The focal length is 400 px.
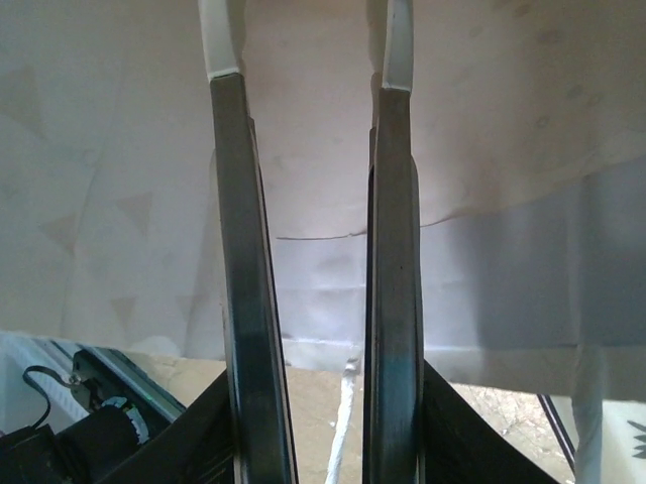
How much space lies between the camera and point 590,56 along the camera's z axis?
0.186m

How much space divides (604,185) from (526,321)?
0.081 metres

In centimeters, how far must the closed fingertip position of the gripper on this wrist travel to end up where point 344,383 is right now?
18.8

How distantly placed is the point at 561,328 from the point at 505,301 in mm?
31

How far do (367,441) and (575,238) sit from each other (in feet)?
0.579

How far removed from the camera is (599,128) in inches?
7.36

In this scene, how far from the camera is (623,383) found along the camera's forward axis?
0.196 m

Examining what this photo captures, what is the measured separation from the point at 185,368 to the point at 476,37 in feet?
1.116

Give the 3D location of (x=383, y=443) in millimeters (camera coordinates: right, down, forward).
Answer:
(11, 38, 74)

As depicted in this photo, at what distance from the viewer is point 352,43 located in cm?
22.5

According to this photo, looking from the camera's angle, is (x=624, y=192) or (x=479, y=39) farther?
(x=479, y=39)

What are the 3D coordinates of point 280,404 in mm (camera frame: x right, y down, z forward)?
(-8, 32, 77)

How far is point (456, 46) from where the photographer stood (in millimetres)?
208

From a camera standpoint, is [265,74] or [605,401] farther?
[265,74]

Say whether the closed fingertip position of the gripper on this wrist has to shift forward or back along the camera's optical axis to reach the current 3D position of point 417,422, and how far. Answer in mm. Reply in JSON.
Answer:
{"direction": "back", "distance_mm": 21}

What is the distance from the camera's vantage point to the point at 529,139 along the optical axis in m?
0.204

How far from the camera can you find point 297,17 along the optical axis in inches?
9.07

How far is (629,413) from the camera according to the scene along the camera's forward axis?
0.191 meters

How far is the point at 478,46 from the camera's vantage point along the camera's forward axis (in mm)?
205

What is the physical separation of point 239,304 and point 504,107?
18.9cm

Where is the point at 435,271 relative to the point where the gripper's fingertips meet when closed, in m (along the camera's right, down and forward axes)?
(0.065, -0.014, 0.137)

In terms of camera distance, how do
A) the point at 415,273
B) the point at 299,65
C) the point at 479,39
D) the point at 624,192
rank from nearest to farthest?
the point at 415,273
the point at 624,192
the point at 479,39
the point at 299,65

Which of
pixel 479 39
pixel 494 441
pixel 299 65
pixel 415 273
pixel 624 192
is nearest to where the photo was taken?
pixel 494 441

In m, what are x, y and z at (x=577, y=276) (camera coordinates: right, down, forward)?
(0.131, 0.019, 0.202)

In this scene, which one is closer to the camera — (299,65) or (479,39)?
(479,39)

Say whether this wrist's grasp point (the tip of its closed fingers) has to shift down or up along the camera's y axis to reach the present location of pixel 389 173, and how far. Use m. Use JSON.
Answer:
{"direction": "up", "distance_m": 0.047}

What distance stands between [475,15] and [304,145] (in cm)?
11.7
